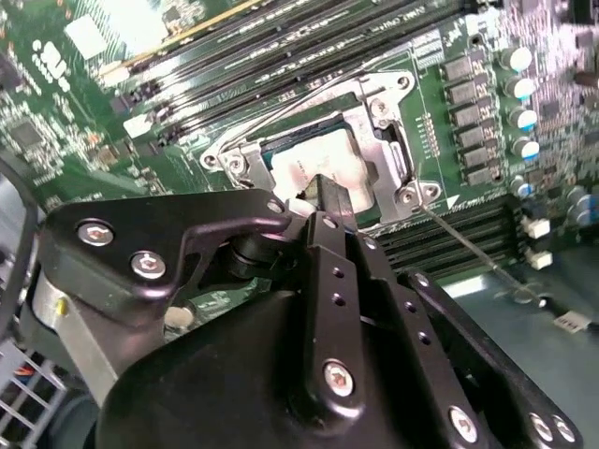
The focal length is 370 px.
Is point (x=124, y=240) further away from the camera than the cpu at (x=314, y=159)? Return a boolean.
False
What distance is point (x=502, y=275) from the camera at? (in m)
0.208 meters
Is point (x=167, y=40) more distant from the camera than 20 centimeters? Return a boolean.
False
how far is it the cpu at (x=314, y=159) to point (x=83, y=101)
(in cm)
10.8 centimeters
